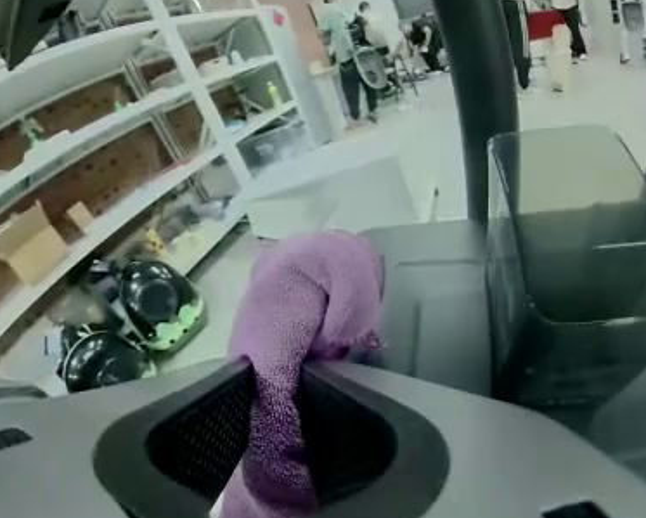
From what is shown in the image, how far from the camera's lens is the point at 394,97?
3.332 metres

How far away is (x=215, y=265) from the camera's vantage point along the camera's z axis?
5.090ft

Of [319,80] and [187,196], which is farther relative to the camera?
[319,80]

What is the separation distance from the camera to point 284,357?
99 mm

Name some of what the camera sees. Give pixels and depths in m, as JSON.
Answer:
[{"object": "cloth", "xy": [297, 319], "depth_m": 0.102}]

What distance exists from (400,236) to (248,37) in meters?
2.542

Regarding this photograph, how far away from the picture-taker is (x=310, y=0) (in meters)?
3.232

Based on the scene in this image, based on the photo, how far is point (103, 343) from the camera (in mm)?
708

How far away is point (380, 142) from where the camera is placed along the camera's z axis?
106.5 centimetres

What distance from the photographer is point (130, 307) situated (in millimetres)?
918

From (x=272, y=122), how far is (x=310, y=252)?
7.454 ft

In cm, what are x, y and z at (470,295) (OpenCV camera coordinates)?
(10.3, 2.7, 17.6)

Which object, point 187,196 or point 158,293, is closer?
point 158,293

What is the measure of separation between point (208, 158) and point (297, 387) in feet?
5.224

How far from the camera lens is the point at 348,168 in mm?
988

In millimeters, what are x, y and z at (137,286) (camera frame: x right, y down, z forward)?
(-759, 134, 924)

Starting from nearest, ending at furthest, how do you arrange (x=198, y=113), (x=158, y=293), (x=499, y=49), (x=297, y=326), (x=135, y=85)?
1. (x=297, y=326)
2. (x=499, y=49)
3. (x=158, y=293)
4. (x=135, y=85)
5. (x=198, y=113)

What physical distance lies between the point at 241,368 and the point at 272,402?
0.019 meters
